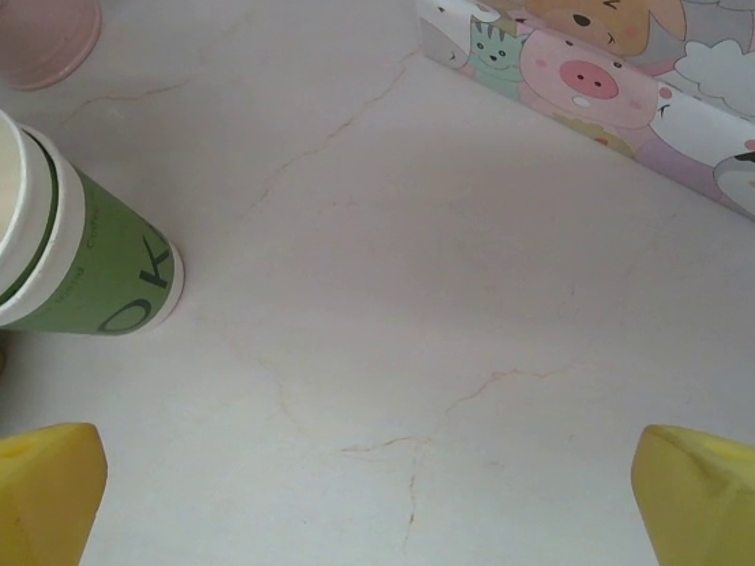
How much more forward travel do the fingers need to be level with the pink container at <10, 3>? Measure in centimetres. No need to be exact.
29 cm
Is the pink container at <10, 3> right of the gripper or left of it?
Left
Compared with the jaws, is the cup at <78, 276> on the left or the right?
Left
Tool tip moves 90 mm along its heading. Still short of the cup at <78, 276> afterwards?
Yes
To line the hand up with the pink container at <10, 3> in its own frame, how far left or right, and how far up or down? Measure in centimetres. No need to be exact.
Left by 22 cm and up by 7 cm
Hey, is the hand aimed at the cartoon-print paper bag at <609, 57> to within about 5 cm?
No
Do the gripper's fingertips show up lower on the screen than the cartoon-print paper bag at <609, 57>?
Yes
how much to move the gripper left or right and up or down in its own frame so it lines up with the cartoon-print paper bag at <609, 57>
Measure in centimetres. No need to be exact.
Right by 10 cm and up by 5 cm
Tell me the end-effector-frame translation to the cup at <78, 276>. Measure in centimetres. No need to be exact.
Left by 12 cm, down by 3 cm and forward by 13 cm
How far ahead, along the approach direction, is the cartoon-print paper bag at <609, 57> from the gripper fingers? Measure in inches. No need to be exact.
7 in
